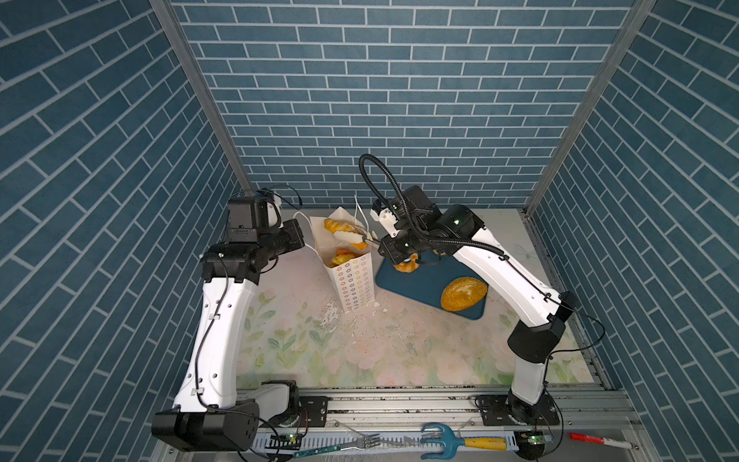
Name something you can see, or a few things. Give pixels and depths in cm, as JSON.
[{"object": "large sesame bread loaf", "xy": [461, 293], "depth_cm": 92.1}]
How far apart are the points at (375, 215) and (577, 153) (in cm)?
80.3
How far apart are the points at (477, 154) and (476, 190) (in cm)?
18.1
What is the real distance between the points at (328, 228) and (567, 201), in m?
0.865
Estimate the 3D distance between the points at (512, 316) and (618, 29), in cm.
87.2
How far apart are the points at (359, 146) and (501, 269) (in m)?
0.752
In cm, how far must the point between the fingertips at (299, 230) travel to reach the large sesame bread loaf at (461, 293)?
54.6
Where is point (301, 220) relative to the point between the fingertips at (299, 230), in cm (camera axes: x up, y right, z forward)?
2.9, -0.5, 3.7
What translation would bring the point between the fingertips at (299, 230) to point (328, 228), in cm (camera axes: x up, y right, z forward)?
0.8, 5.6, 8.9
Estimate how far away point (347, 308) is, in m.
0.914
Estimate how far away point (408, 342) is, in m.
0.882
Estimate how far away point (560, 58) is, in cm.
82.7
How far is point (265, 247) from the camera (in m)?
0.507
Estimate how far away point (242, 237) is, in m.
0.501
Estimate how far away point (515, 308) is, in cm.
48.6
